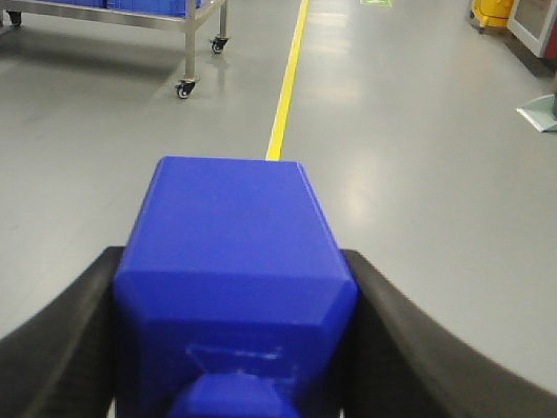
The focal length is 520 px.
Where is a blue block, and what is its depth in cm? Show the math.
Position in the image: (233, 281)
Edge pixels: (114, 292), (355, 286)
Size in the image = √((355 - 114)² + (292 - 286)²) = 241 px
True size ≈ 4.6 cm
Depth = focal length × true size / size in the image = 520 × 4.6 / 241 = 9.9 cm
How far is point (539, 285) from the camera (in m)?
1.59
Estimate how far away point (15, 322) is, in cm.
134.8
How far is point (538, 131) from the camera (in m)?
2.51
